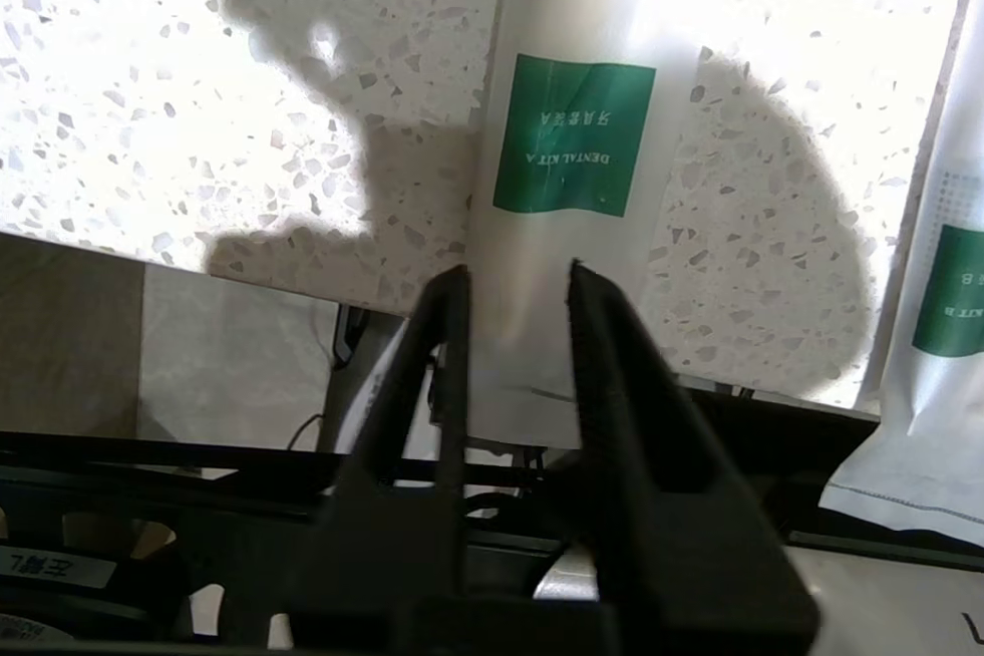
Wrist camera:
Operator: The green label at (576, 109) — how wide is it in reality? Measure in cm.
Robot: approx. 3 cm
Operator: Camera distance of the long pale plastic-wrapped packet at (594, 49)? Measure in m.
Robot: approx. 0.12 m
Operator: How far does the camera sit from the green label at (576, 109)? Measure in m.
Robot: approx. 0.12 m
